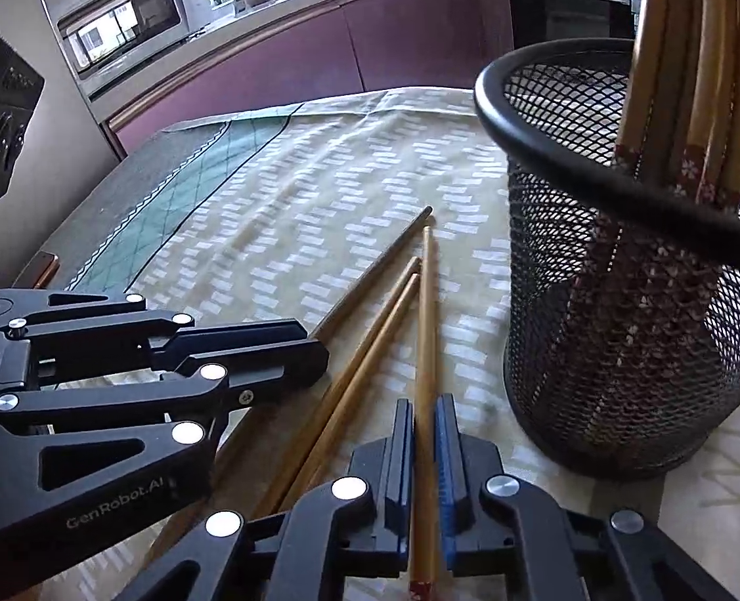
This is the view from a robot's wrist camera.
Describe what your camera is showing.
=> Two black grippers reach over a table with a patterned cloth, one with its jaws around a wooden chopstick, while other chopsticks lie nearby and more stand in a mesh container to the right.
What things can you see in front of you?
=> I can see wooden chopsticks, a black mesh holder, a patterned tablecloth and black robot grippers.
I'd like to know the distance between the pale chopstick located at (x=425, y=317) and point (x=305, y=256). In mm, please. Reply in plain English.
=> Estimated: 78mm.
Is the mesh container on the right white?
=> No, the mesh container on the right is black.
